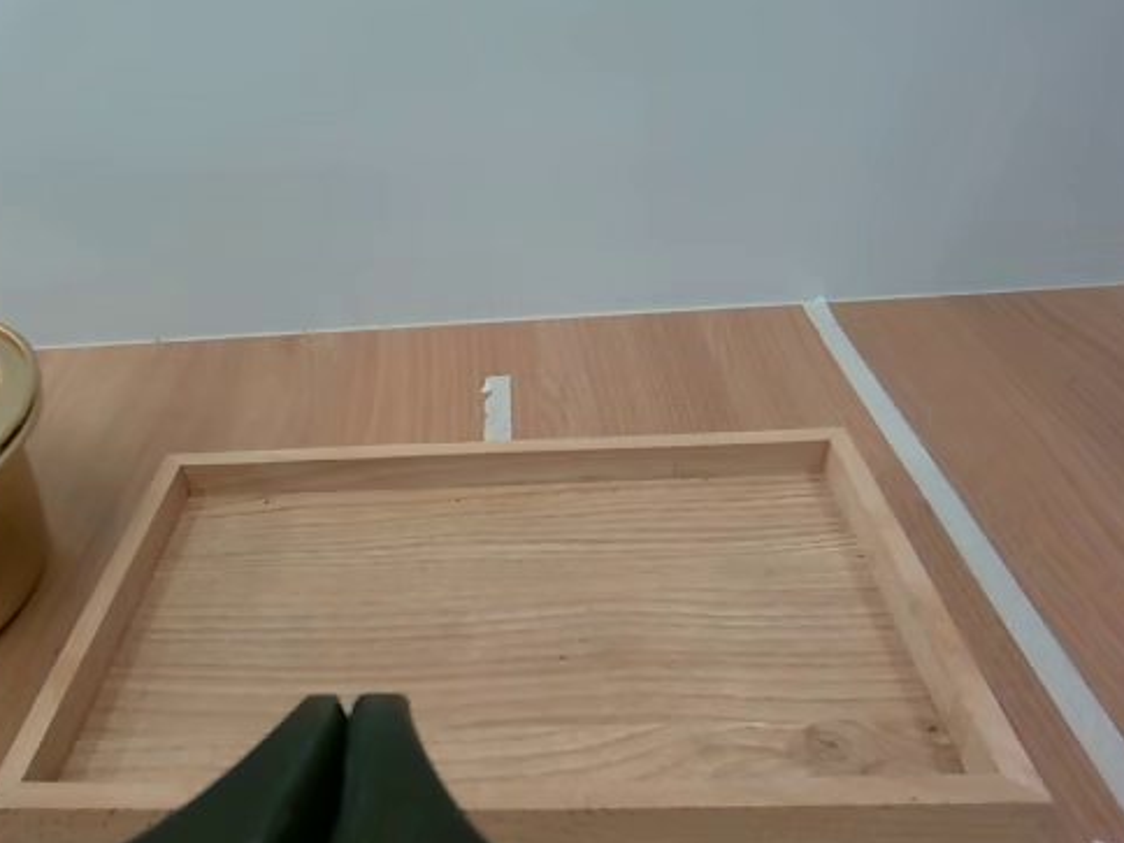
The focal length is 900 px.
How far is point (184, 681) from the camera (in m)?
0.278
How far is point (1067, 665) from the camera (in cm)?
26.5
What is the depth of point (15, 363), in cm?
32.2
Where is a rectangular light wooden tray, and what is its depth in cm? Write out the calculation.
Position in the image: (667, 649)
Edges: (66, 646), (964, 646)
Size in pixels = 964 − 66 = 898 px
True size ≈ 26.0 cm
Distance from the camera = focal length × true size ÷ size in pixels = 900 × 26.0 ÷ 898 = 26.1 cm
